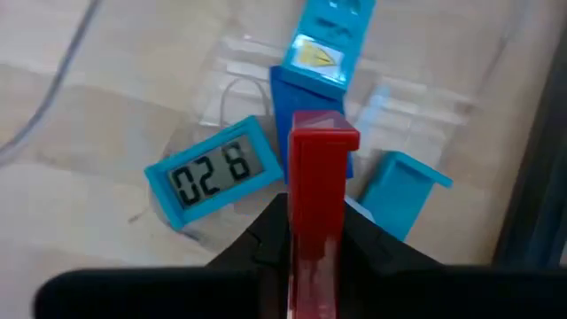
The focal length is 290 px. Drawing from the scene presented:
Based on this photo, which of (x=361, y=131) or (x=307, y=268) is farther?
(x=361, y=131)

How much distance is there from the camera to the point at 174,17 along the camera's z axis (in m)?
0.154

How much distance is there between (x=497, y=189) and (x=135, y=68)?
22.0 cm

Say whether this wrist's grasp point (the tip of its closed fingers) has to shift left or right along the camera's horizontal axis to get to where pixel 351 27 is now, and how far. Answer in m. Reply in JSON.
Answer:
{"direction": "right", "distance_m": 0.022}

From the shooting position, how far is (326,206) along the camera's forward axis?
0.235ft

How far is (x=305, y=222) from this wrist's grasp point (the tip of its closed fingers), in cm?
3.7

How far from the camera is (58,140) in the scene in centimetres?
15.5

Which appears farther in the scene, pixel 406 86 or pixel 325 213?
pixel 406 86

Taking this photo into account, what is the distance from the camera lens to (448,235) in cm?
17.1

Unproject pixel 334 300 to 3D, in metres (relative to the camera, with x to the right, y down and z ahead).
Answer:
(0.015, 0.040, 0.080)

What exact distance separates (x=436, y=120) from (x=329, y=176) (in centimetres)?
12.9

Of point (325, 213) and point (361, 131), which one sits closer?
point (325, 213)

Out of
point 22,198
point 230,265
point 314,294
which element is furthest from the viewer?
point 22,198

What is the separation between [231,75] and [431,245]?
0.501 ft

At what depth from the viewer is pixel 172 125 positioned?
0.157m

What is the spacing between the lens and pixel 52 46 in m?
0.152

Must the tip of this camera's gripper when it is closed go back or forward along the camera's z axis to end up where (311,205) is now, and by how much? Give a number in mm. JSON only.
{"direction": "back", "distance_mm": 38}

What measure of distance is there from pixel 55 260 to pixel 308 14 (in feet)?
0.616

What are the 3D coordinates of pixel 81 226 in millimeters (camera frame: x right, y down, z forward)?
(-111, 38, 159)

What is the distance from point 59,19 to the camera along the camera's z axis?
151 mm

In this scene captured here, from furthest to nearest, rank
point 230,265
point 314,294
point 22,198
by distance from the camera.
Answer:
1. point 22,198
2. point 314,294
3. point 230,265

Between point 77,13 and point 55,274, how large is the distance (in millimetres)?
143

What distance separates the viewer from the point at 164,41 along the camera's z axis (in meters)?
0.155

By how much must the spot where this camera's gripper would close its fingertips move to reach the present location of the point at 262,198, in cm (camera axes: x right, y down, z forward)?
(-2.2, 0.5, 5.4)

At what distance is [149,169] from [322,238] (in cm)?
9.8

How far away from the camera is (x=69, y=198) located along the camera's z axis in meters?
0.157

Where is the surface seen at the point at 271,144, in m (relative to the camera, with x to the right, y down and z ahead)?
(-0.006, -0.007, 0.160)
